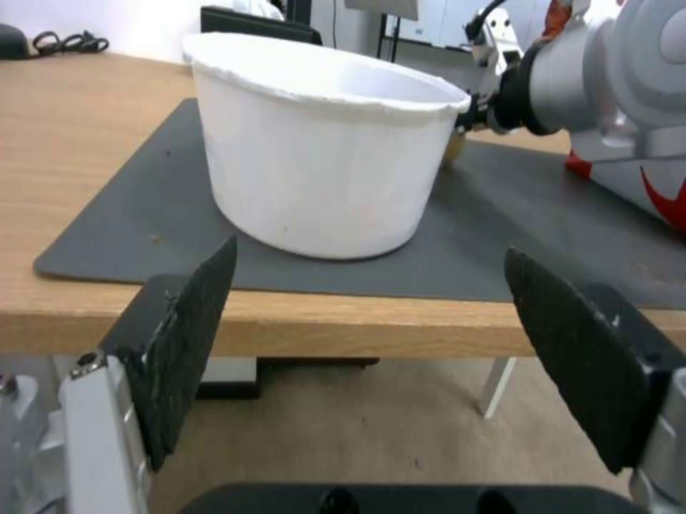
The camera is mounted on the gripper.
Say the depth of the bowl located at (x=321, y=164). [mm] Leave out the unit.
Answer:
226
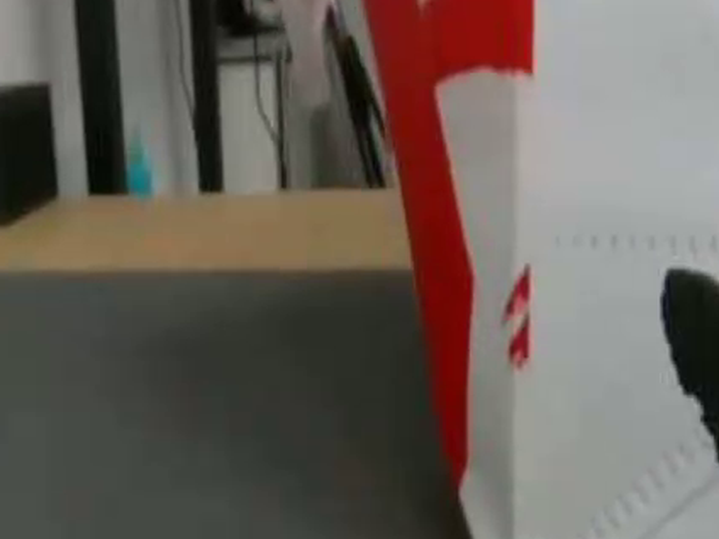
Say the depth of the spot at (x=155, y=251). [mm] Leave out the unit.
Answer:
673
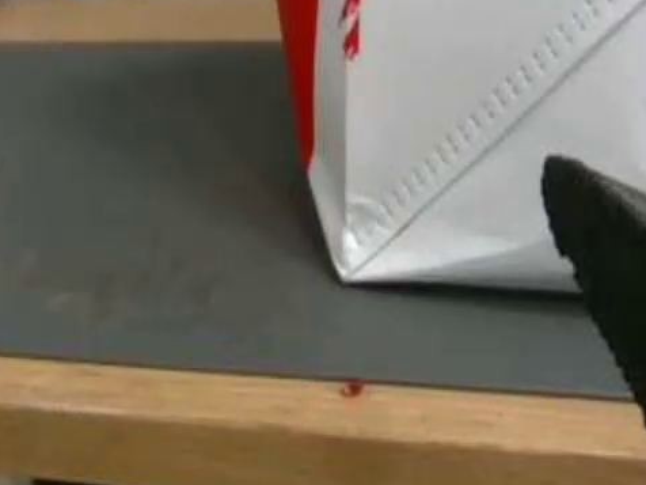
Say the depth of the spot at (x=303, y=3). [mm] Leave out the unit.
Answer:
266
